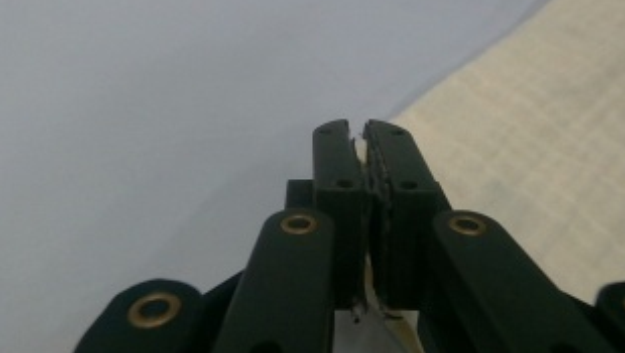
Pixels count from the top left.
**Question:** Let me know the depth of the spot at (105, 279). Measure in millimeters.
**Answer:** 108

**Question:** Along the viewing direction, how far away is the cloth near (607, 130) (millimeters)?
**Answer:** 118

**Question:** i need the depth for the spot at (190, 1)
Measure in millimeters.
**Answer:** 152

